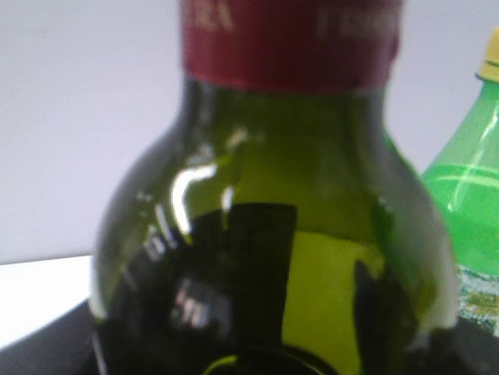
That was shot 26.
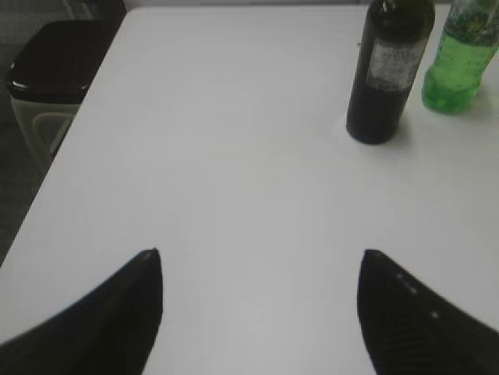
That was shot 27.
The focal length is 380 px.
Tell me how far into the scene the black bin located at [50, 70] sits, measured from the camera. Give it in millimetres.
852
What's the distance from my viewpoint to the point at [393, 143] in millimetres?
439
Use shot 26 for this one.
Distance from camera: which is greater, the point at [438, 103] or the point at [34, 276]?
point at [438, 103]
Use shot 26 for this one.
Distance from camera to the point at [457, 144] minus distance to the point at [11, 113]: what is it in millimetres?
-155
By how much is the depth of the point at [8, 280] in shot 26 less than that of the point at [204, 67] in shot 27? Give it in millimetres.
215
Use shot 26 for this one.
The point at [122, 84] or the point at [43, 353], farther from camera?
point at [122, 84]
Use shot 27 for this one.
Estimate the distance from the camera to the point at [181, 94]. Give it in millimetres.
505
